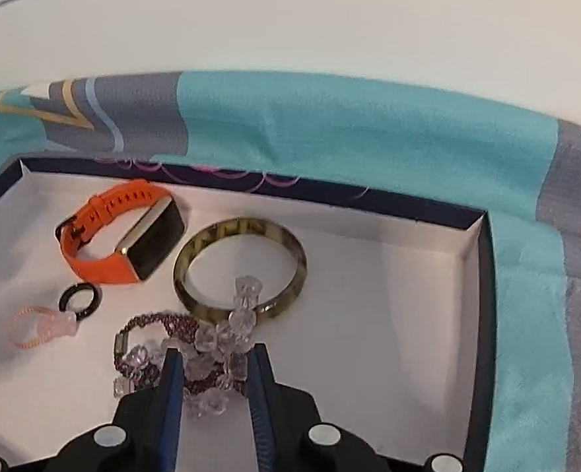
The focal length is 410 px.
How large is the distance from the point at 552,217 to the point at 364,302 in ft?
0.527

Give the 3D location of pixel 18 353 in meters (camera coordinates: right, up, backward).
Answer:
(-0.130, -0.057, -0.158)

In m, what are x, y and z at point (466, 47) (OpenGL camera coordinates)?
(0.109, 0.111, -0.206)

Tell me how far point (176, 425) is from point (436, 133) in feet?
0.698

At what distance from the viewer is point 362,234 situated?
7.70 inches

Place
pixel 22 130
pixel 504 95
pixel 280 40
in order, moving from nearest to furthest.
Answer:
pixel 504 95 → pixel 280 40 → pixel 22 130

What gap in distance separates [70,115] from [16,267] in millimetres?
171

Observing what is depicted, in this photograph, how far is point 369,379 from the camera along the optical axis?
14.8cm

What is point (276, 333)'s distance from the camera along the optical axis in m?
0.164

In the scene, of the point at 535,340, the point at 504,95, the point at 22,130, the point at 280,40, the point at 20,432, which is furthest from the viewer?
the point at 22,130

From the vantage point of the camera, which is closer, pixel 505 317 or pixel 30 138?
pixel 505 317

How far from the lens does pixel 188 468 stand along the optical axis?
0.409 ft

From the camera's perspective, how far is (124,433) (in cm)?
6.9

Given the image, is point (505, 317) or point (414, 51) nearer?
point (505, 317)

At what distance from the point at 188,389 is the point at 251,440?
0.030 metres

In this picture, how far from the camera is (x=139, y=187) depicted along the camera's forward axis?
21.4cm

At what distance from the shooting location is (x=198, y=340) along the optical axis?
0.147 metres

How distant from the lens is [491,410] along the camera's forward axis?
0.348 feet

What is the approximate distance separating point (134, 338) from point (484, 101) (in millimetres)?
233

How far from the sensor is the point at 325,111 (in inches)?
9.61

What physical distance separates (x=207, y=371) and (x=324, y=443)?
0.076 m

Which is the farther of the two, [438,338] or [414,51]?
[414,51]

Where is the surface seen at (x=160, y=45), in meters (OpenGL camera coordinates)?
(-0.091, 0.144, -0.266)
